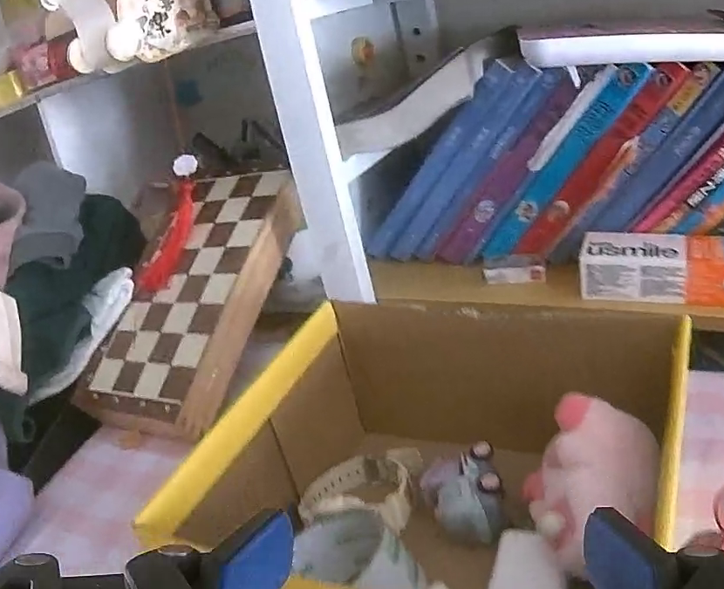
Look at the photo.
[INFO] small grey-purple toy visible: 1
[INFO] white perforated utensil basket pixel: white perforated utensil basket not found
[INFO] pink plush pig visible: 1
